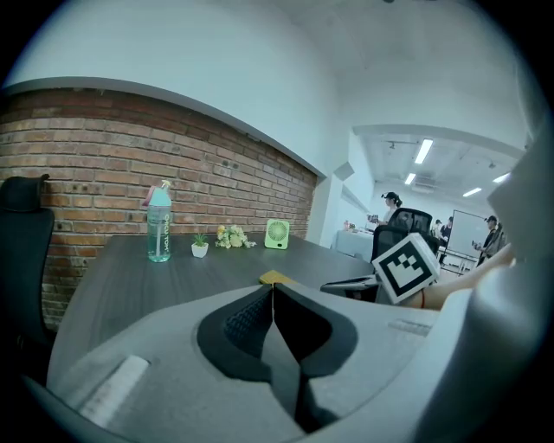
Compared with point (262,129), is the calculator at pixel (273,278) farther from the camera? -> No
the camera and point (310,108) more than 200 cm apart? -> No
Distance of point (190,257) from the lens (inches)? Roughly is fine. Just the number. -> 18
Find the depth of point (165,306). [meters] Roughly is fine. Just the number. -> 0.21
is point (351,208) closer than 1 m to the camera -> No
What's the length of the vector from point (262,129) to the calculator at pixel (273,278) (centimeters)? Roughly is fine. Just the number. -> 82
